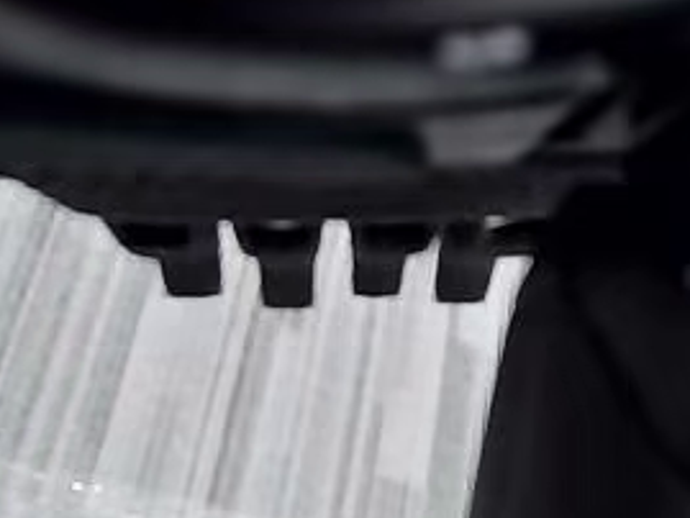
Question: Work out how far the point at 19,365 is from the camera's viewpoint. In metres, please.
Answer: The depth is 0.573 m.

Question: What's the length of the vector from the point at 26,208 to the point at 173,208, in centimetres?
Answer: It comes to 60.4 cm.

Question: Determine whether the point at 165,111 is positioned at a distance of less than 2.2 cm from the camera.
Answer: Nope.

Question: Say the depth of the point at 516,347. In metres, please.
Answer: Close to 0.058 m.

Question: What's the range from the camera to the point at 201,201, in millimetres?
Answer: 61 mm from the camera.

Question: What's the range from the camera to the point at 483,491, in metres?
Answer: Estimated at 0.061 m.

